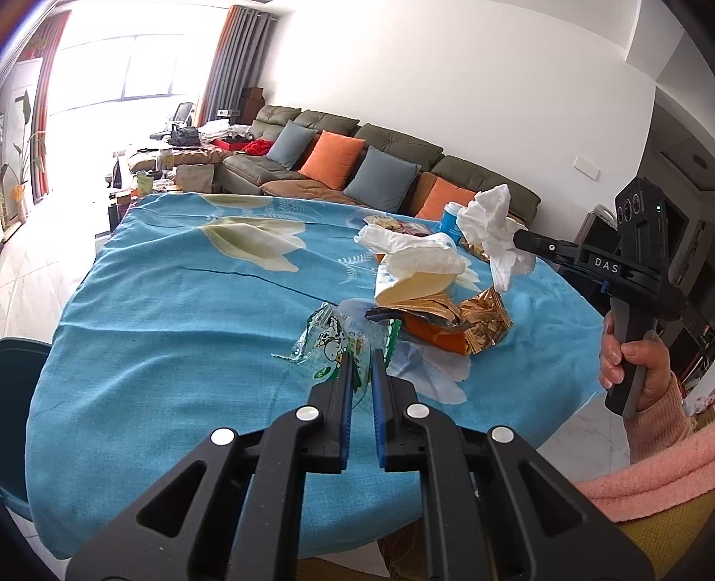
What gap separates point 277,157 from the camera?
2086 mm

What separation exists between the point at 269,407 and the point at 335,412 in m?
0.101

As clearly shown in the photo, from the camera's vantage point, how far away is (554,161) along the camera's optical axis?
1.341 m

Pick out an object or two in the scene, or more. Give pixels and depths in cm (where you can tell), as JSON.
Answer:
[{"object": "clear snack wrapper", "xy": [333, 344]}, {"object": "gold wrapper", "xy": [478, 313], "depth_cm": 28.1}, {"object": "crushed paper cup", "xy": [414, 281], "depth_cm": 26.5}, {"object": "blue tablecloth", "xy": [179, 334], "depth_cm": 17.6}, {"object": "orange wrapper", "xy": [442, 342], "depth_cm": 25.6}, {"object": "teal chair", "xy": [18, 362]}]

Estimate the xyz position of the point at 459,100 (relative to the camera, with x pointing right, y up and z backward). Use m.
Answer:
(0.728, 1.375, -1.576)

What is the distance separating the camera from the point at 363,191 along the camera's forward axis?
5.677 ft

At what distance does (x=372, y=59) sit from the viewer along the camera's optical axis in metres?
1.855

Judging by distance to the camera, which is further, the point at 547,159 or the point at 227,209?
the point at 547,159

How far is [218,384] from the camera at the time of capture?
159mm

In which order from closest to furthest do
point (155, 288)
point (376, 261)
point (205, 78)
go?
point (155, 288)
point (376, 261)
point (205, 78)

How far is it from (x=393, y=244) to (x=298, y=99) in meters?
3.161

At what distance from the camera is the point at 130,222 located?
0.266 meters

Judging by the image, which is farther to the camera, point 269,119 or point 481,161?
point 269,119

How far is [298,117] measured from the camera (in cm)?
225.6

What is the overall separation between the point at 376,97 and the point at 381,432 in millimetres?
2546

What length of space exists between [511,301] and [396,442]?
410mm

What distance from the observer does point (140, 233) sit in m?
0.256

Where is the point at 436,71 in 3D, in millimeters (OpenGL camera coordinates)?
(592, 1689, -1583)
